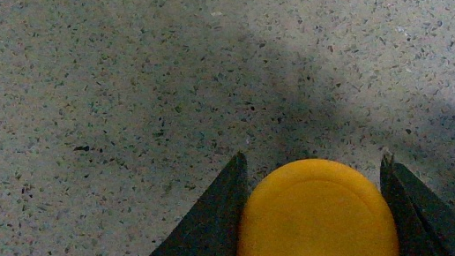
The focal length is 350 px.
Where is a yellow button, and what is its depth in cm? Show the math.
Position in the image: (318, 237)
Opposite edges: (240, 228), (394, 228)
Apparent span = 394 - 240 = 154 px
True span: about 3.6 cm
Depth = focal length * true span / apparent span = 350 * 3.6 / 154 = 8.2 cm
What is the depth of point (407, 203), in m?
0.08
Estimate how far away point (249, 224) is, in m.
0.08
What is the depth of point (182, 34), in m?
0.18
